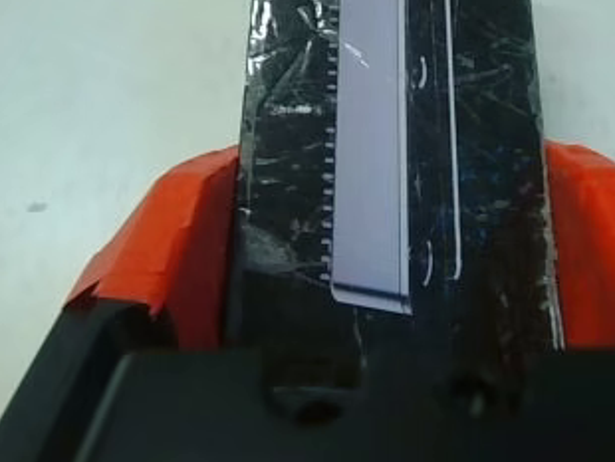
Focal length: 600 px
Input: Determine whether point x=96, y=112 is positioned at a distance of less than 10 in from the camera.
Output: yes
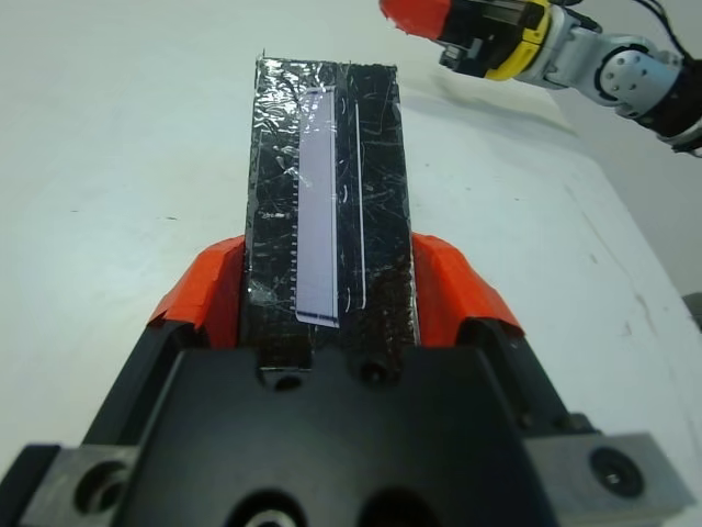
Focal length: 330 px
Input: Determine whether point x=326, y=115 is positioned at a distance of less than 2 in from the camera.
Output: no
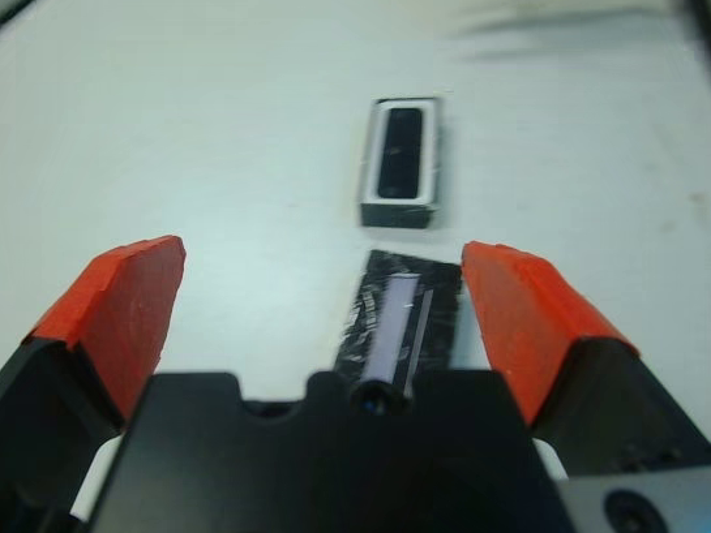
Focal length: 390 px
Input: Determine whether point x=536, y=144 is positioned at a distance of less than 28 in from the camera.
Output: yes
